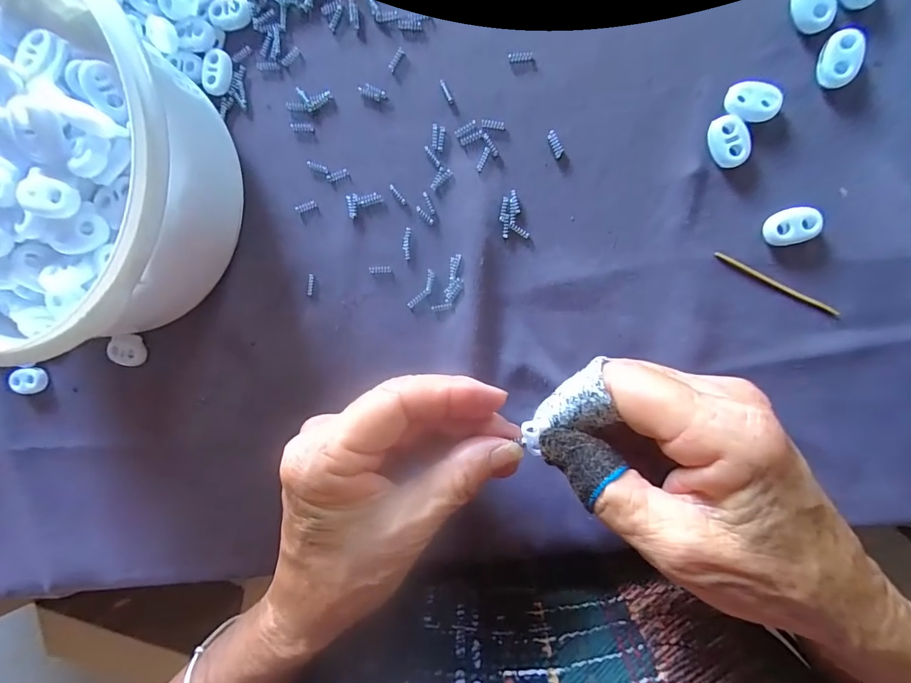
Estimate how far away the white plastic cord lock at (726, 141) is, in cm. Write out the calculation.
Edge pixels: (729, 114), (729, 169)
Actual span ≈ 2.5 cm
Span in the image = 169 - 114 = 55 px
Focal length ≈ 430 px
Distance from the camera = focal length * actual span / span in the image = 430 * 2.5 / 55 = 19.5 cm
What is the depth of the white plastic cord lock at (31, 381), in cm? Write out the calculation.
Edge pixels: (7, 381), (49, 381)
Actual span ≈ 2.5 cm
Span in the image = 49 - 7 = 42 px
Distance from the camera = focal length * actual span / span in the image = 430 * 2.5 / 42 = 25.6 cm
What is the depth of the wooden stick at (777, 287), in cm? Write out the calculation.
Edge pixels: (714, 254), (839, 316)
Actual span ≈ 6.4 cm
Span in the image = sqrt((839 - 714)^2 + (316 - 254)^2) = 140 px
Distance from the camera = focal length * actual span / span in the image = 430 * 6.4 / 140 = 19.7 cm
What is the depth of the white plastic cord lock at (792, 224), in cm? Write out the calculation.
Edge pixels: (762, 235), (823, 217)
Actual span ≈ 2.8 cm
Span in the image = sqrt((823 - 762)^2 + (235 - 217)^2) = 64 px
Distance from the camera = focal length * actual span / span in the image = 430 * 2.8 / 64 = 18.8 cm
